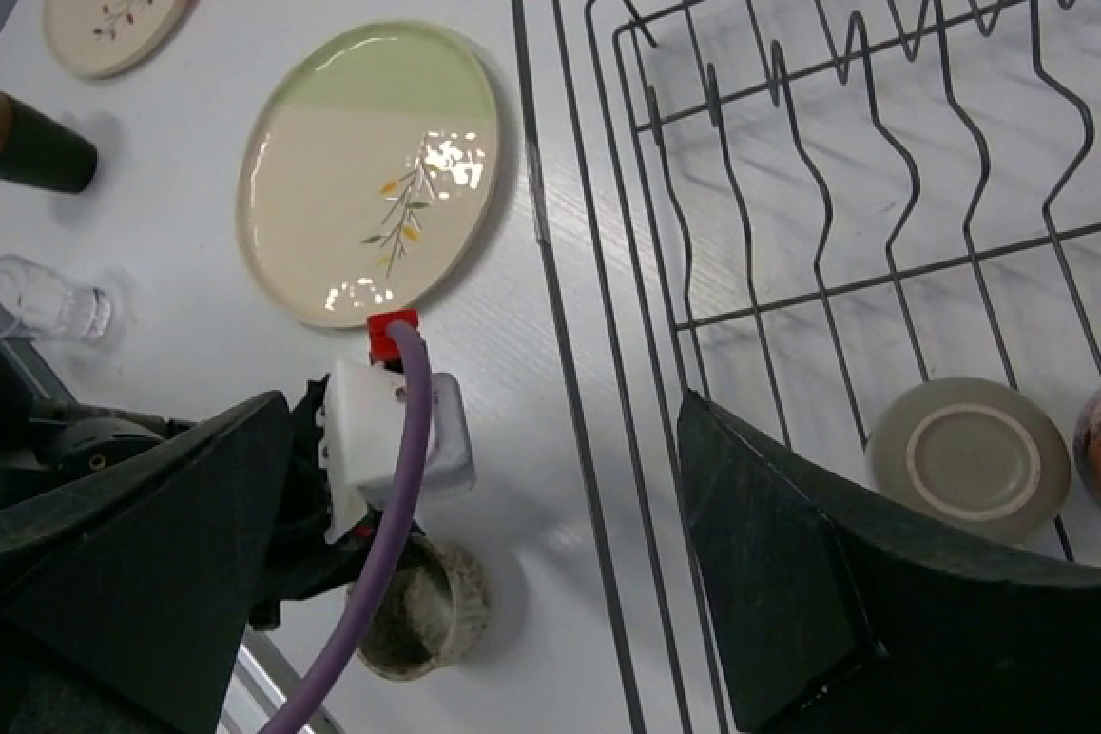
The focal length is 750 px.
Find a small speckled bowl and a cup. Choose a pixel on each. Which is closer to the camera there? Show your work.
Small speckled bowl: at (430, 618), depth ≈ 40.8 cm
Cup: at (12, 143), depth ≈ 56.6 cm
Compare the depths: 40.8 < 56.6
Closer to the camera: small speckled bowl
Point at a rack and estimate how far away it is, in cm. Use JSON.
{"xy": [824, 194], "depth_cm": 36.3}
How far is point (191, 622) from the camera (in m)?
0.105
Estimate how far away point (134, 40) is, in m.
0.630
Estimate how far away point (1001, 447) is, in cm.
25.1
